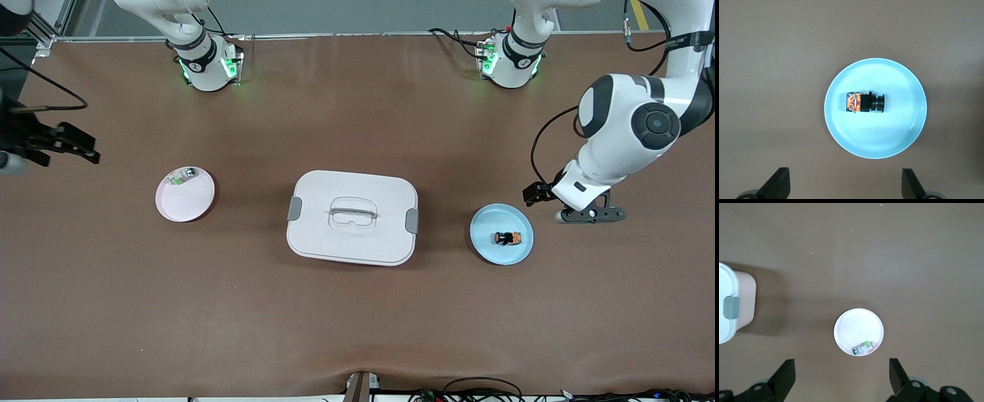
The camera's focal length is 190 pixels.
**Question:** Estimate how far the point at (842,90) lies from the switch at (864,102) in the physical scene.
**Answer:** 5.2 cm

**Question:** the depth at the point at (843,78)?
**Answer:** 35.2 cm

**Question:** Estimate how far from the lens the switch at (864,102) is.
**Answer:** 33.4 cm

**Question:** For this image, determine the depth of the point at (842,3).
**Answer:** 34.6 cm

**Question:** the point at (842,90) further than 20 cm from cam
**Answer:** yes

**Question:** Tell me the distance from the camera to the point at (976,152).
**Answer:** 36.3 cm

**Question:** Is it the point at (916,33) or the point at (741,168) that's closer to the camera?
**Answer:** the point at (916,33)

